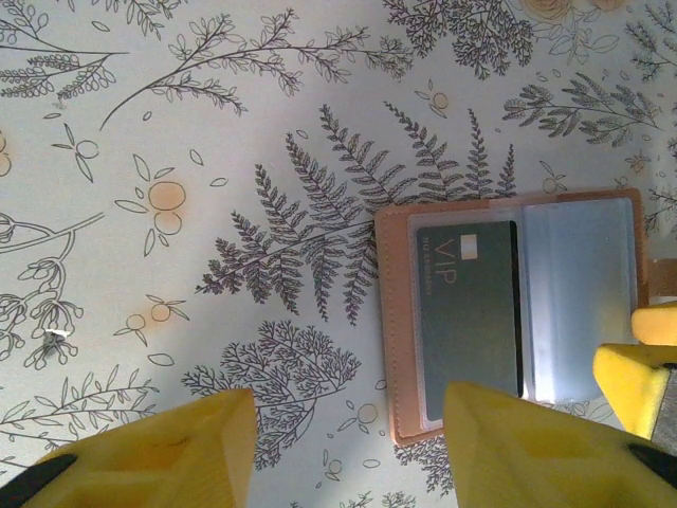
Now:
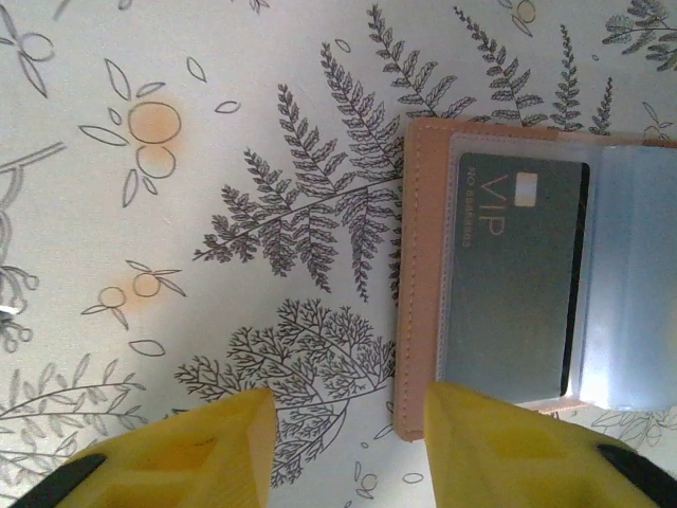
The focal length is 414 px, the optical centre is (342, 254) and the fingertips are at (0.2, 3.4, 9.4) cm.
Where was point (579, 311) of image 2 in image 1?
[524, 332]
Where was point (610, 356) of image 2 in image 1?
[553, 363]
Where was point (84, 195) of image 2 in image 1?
[117, 248]
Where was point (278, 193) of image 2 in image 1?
[257, 242]
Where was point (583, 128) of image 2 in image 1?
[493, 183]
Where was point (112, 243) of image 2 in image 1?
[136, 283]
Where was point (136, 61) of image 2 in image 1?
[155, 154]
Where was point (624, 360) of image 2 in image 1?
[564, 365]
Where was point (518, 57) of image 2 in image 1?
[437, 134]
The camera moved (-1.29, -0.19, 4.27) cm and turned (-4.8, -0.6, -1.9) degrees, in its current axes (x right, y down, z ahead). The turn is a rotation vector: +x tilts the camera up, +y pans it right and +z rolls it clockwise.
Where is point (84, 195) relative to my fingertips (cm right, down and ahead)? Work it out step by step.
Match in image 1: (117, 248)
Lens distortion: small
Without the rotation = (117, 248) rotated by (4.8, 0.6, 1.9) degrees = (122, 206)
Parallax in x = 122 - 84 = 38 px
Pixels from centre = 122 - 342 = -220 px
Depth = (focal length × move right - pixels from centre × move ahead) / parallax = (414 × (-1.29) - (-220) × 4.27) / 38 = (-534.06 - (-939.4)) / 38 = 405.34 / 38 = 10.7 cm
Right of the camera ≈ -6.8 cm
Down from the camera ≈ -1.6 cm
Offset = (right, down, depth) - fingertips = (-6.8, -1.6, 10.7) - (0.2, 3.4, 9.4) = (-7.0, -5.0, 1.3) cm
If I closed now, would that point be between the fingertips? no
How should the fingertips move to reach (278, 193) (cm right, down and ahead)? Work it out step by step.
Match in image 1: (257, 242)
Lens distortion: small
Without the rotation = (257, 242) rotated by (4.8, 0.6, 1.9) degrees = (262, 204)
Parallax in x = 262 - 278 = -16 px
Pixels from centre = 262 - 342 = -80 px
Depth = (focal length × move right - pixels from centre × move ahead) / parallax = (414 × (-1.29) - (-80) × 4.27) / (-16) = (-534.06 - (-341.6)) / (-16) = -192.46 / (-16) = 12.0 cm
Right of the camera = (x - centre x) × depth / focal length = (278 - 342) × 12.0 / 414 = -1.9 cm
Down from the camera = (y - centre y) × depth / focal length = (193 - 254) × 12.0 / 414 = -1.8 cm
Offset = (right, down, depth) - fingertips = (-1.9, -1.8, 12.0) - (0.2, 3.4, 9.4) = (-2.1, -5.2, 2.6) cm
If I closed now, would that point be between the fingertips? no
